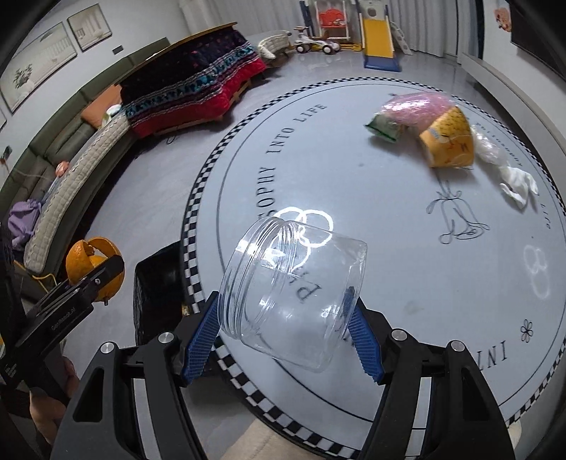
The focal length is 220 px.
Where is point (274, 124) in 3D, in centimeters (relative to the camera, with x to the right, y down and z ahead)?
(-1.7, -22.4, 38.6)

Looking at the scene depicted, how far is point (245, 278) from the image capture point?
11.0 cm

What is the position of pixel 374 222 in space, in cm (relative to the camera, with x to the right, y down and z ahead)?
(10.7, -1.9, 23.8)

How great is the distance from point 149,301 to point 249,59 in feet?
5.994

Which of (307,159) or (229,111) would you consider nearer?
(307,159)

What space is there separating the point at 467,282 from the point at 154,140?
2073mm

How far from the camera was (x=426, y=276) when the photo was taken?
0.193 m

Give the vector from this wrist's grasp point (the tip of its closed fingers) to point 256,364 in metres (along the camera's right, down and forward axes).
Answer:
(-0.027, 0.088, 0.058)

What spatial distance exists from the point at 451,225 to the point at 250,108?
1.521 meters

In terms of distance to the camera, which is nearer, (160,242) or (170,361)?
(170,361)

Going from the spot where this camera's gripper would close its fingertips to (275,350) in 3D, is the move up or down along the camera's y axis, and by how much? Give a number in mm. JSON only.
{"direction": "down", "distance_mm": 24}

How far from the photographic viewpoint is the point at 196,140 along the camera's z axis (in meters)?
1.268

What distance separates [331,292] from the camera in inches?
4.09

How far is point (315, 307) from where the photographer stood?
0.337 feet

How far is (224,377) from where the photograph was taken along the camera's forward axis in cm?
18.4

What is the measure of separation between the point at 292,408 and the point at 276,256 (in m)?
0.157

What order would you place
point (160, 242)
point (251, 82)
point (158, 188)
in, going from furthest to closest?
1. point (251, 82)
2. point (158, 188)
3. point (160, 242)

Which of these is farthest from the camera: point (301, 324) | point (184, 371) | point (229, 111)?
point (229, 111)

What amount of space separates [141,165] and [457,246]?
181.0 cm

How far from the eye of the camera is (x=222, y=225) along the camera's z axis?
0.283 meters

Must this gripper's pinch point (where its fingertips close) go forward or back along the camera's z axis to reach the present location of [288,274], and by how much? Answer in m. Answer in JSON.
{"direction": "back", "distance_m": 0.020}

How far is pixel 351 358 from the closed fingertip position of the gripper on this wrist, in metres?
0.107

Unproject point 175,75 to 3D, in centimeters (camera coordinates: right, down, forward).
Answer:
(-66.2, -100.0, 93.2)

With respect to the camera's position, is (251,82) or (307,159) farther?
(251,82)

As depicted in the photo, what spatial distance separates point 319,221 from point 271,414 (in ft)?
0.718

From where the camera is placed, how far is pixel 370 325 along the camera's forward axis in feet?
0.283

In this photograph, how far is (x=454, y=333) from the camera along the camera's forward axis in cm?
15.5
